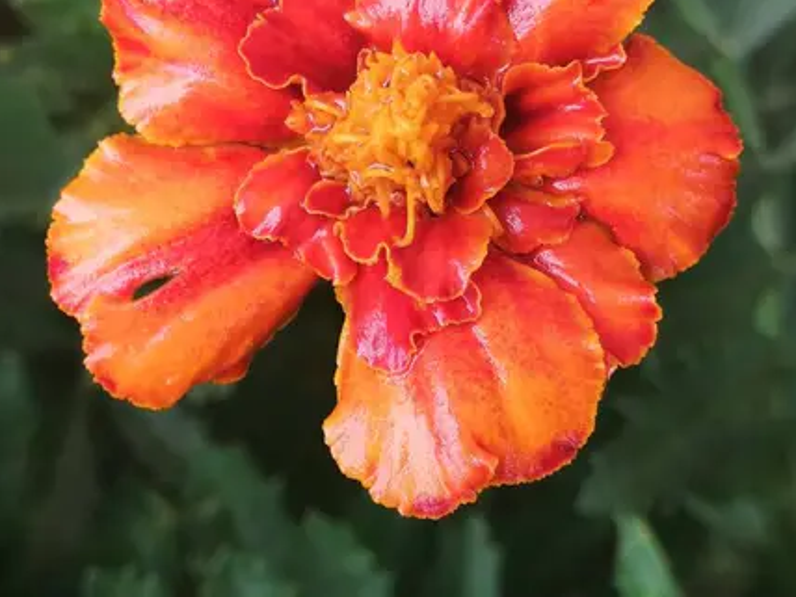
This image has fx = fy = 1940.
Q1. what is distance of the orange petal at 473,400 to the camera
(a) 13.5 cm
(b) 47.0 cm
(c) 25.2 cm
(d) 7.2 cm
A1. a

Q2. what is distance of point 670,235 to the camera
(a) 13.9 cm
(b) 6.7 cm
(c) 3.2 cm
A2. a

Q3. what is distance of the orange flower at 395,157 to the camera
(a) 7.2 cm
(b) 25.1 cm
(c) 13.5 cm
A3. c

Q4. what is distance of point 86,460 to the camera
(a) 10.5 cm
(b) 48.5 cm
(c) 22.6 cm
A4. c

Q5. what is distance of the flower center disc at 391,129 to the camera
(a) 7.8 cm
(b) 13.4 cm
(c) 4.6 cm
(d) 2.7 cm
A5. b

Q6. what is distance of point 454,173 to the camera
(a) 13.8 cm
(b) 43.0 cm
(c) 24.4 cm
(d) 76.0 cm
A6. a

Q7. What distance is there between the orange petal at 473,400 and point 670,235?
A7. 1.9 cm.

